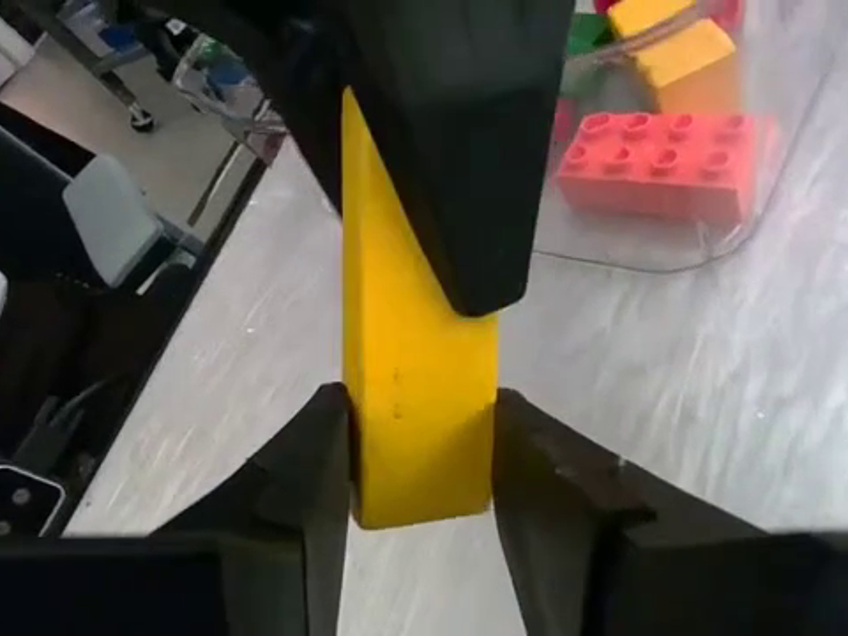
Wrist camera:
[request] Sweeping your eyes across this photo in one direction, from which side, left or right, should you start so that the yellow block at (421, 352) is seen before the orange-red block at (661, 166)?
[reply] Left.
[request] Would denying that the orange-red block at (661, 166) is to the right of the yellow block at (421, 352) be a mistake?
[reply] Yes.
